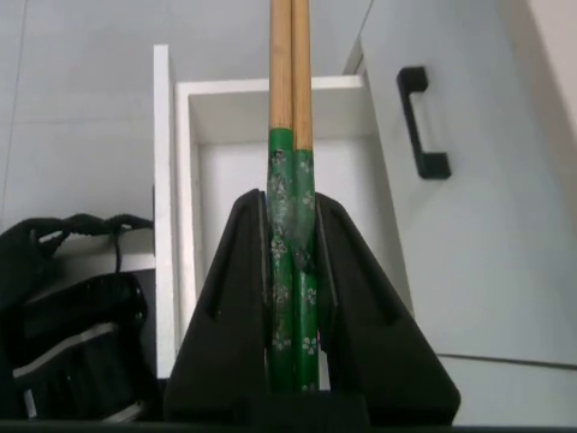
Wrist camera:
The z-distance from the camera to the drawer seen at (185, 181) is 456 mm.
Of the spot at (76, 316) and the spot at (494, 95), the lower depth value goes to the spot at (494, 95).
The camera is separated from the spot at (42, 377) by 619 mm.
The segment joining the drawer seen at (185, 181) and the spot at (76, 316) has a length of 417 mm.
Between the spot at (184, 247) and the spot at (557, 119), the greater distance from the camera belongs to the spot at (184, 247).
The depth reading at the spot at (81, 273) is 693 mm.
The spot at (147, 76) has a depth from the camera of 1050 mm.
